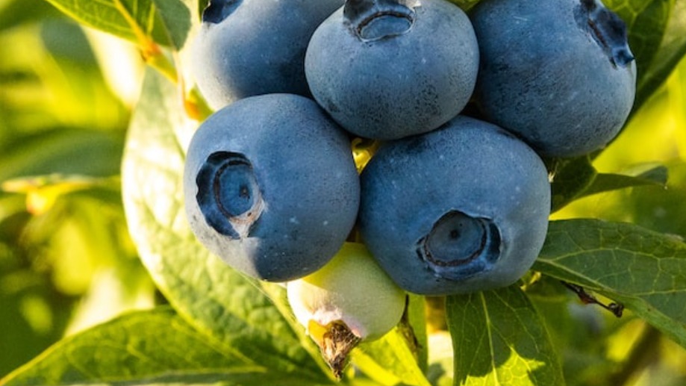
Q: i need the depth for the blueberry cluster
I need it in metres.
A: ~0.128 metres
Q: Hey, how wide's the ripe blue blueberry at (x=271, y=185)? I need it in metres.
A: ~0.015 metres
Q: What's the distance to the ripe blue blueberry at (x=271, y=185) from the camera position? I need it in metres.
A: ~0.127 metres
